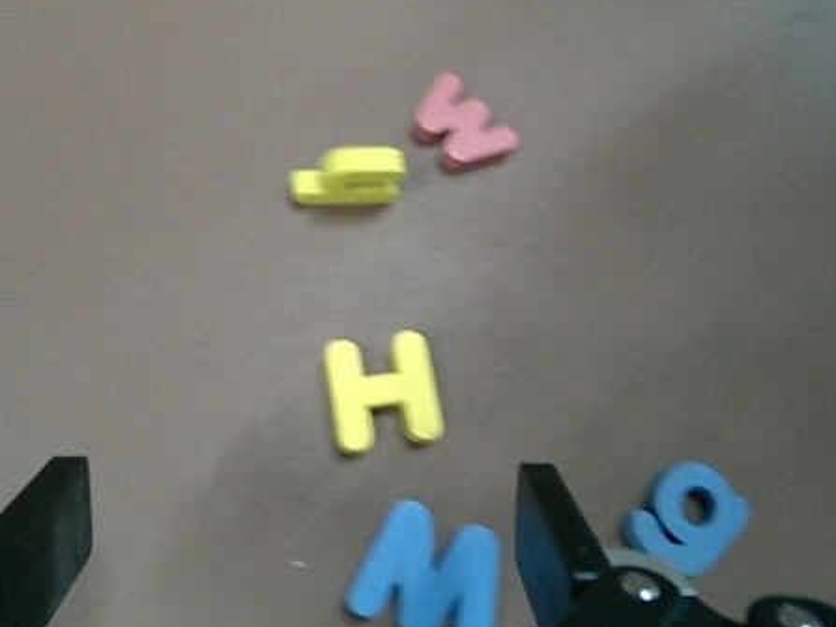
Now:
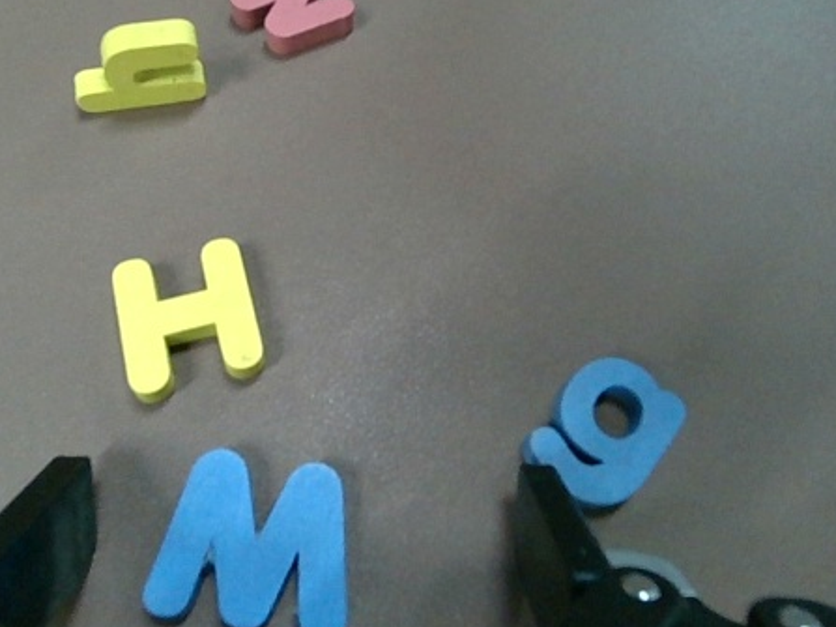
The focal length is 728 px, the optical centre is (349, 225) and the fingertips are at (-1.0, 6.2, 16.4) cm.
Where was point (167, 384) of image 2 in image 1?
[367, 443]
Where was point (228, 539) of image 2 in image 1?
[411, 568]
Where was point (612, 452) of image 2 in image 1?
[692, 536]
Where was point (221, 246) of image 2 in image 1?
[410, 337]
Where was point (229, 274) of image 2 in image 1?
[416, 361]
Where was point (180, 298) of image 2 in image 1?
[378, 376]
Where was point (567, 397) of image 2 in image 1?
[660, 489]
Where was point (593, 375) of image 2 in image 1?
[681, 475]
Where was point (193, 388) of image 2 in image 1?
[384, 447]
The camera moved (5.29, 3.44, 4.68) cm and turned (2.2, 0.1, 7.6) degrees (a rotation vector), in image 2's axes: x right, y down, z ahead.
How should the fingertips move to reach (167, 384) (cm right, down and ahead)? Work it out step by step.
In image 1: (367, 443)
Lens distortion: small
Without the rotation = (367, 443) rotated by (-2.2, -0.1, -7.6) degrees = (397, 469)
Parallax in x = 397 - 167 = 230 px
Pixels from centre = 397 - 349 = 48 px
Depth = (focal length * move right - pixels from centre * move ahead) / parallax = (728 * 5.29 - 48 * 4.68) / 230 = (3851.12 - 224.64) / 230 = 3626.48 / 230 = 15.8 cm
Right of the camera = (x - centre x) * depth / focal length = (167 - 349) * 15.8 / 728 = -3.9 cm
Down from the camera = (y - centre y) * depth / focal length = (384 - 225) * 15.8 / 728 = 3.5 cm
From the fingertips = (right, down, depth) - fingertips = (-3.9, 3.5, 15.8) - (-1.0, 6.2, 16.4) = (-2.9, -2.7, -0.6) cm
Between the fingers? no
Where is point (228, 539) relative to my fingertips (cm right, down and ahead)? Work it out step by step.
In image 1: (411, 568)
Lens distortion: small
Without the rotation = (411, 568) rotated by (-2.2, -0.1, -7.6) degrees = (458, 591)
Parallax in x = 458 - 228 = 230 px
Pixels from centre = 458 - 349 = 109 px
Depth = (focal length * move right - pixels from centre * move ahead) / parallax = (728 * 5.29 - 109 * 4.68) / 230 = (3851.12 - 510.12) / 230 = 3341 / 230 = 14.5 cm
Right of the camera = (x - centre x) * depth / focal length = (228 - 349) * 14.5 / 728 = -2.4 cm
Down from the camera = (y - centre y) * depth / focal length = (539 - 225) * 14.5 / 728 = 6.3 cm
From the fingertips = (right, down, depth) - fingertips = (-2.4, 6.3, 14.5) - (-1.0, 6.2, 16.4) = (-1.4, 0.1, -1.9) cm
Between the fingers? yes
